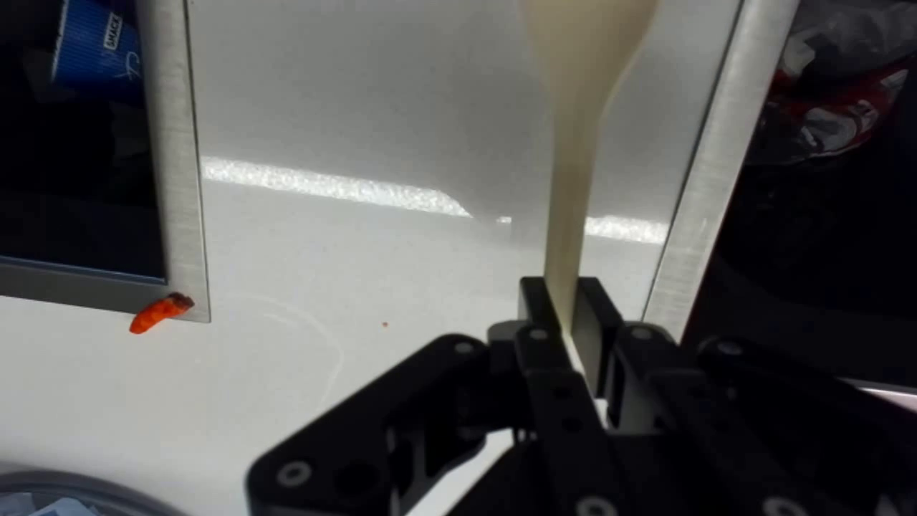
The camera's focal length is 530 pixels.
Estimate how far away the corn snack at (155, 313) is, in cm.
21.4
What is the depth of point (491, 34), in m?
0.175
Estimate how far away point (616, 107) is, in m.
0.182
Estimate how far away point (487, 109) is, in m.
0.185
